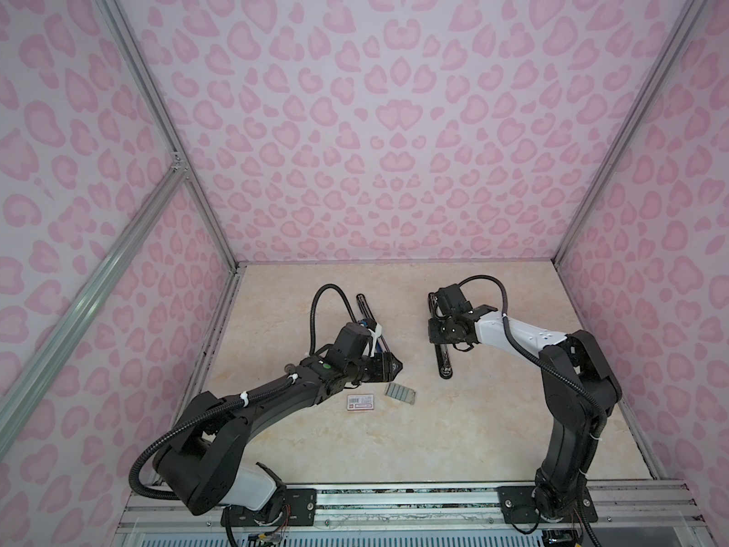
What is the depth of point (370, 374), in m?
0.75
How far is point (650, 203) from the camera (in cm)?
86.3
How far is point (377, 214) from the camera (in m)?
1.12
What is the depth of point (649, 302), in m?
0.88
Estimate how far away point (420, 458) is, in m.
0.82
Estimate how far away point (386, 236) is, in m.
1.18
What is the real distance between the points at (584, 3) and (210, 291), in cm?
123.7
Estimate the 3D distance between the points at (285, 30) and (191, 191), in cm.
50.7
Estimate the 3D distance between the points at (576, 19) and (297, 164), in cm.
74.0
